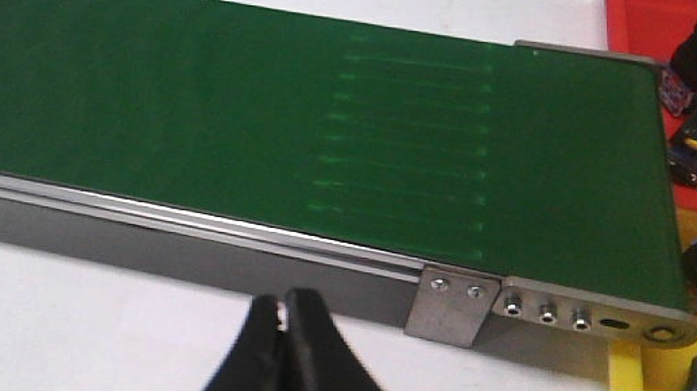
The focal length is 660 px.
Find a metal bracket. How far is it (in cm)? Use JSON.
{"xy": [453, 304], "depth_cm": 30.3}
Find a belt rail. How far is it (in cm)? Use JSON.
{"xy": [126, 212], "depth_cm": 31.7}
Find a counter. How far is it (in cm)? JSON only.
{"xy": [55, 343], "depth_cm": 34.1}
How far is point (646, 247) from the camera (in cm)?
29.3
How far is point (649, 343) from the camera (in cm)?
28.8
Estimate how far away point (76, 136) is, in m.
0.33
